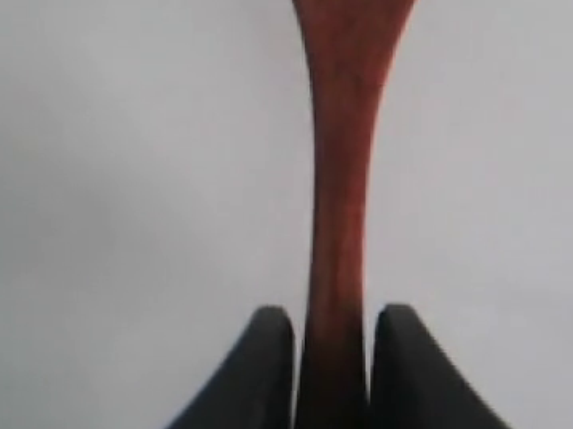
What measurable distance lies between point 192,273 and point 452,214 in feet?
0.17

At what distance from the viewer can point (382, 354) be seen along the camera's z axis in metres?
0.11

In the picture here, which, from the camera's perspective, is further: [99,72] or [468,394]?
[99,72]

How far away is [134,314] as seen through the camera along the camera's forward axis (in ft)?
0.47

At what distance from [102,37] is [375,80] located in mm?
63

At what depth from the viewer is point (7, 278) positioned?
0.460 feet

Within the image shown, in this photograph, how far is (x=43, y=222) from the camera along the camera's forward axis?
14.1 cm

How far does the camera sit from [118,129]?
0.14 m

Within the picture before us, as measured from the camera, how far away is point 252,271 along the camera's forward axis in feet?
0.48

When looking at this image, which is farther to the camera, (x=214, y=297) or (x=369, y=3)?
(x=214, y=297)

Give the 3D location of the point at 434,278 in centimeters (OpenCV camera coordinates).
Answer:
(2.8, 1.2, 15.0)

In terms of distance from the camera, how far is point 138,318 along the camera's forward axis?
0.469 ft

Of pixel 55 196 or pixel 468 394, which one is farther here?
pixel 55 196

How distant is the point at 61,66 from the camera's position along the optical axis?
14.1 cm

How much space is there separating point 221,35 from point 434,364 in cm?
7.5

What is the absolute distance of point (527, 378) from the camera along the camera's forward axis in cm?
15.3

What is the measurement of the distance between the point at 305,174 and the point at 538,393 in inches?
2.44

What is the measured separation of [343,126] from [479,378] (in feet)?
0.24

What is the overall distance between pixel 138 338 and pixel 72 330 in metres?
0.01

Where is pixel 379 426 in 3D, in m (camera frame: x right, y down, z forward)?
(0.012, 0.027, 0.103)

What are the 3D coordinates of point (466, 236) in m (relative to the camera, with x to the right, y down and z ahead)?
(0.035, 0.004, 0.151)
